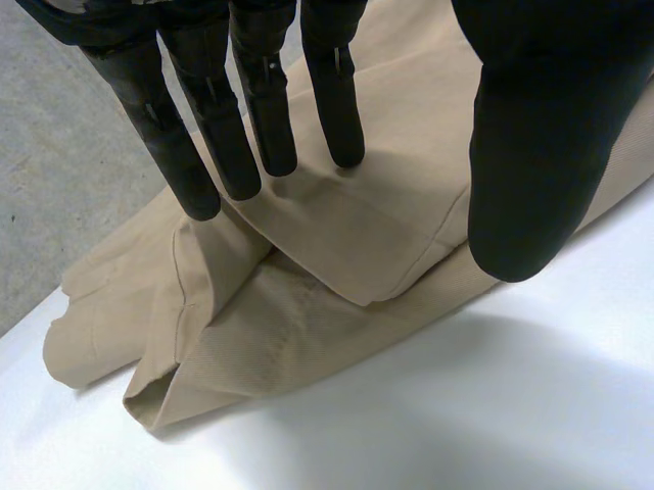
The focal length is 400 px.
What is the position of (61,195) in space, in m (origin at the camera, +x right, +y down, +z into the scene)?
(-0.366, -0.073, 0.546)

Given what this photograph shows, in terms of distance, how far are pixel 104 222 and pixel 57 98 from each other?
17.5 cm

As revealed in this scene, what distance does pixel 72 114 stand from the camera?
54.8cm

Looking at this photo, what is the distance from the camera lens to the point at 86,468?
195 mm

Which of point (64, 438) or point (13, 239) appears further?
point (13, 239)

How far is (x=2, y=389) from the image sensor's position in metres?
0.36

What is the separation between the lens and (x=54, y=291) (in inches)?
21.35

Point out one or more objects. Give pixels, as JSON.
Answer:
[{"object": "folded leg hem", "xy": [336, 255]}]

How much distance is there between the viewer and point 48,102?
1.736 feet

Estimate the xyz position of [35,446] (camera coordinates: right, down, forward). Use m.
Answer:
(-0.178, 0.121, 0.242)

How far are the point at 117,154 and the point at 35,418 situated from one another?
421 mm

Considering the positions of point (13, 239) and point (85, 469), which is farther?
point (13, 239)

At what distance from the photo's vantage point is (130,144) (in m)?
0.60

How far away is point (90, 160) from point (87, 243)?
0.12 meters

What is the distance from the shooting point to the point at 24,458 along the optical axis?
0.24m

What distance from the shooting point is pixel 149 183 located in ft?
2.03

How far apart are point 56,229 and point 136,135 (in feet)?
0.58

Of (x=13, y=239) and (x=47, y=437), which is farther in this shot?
(x=13, y=239)
